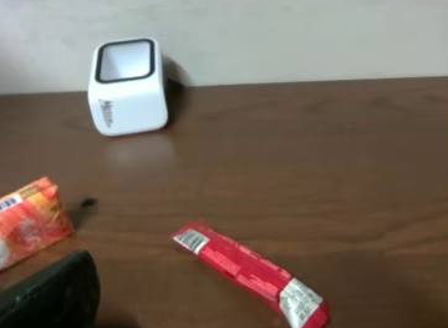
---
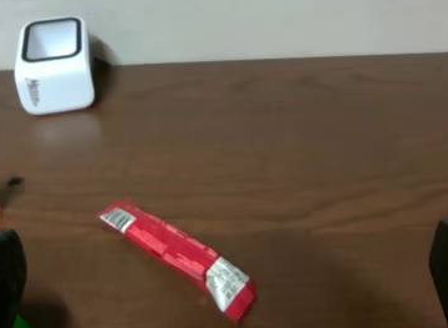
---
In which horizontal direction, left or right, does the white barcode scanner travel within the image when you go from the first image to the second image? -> Left
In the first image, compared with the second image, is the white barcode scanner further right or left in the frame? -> Right
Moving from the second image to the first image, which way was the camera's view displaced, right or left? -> Left
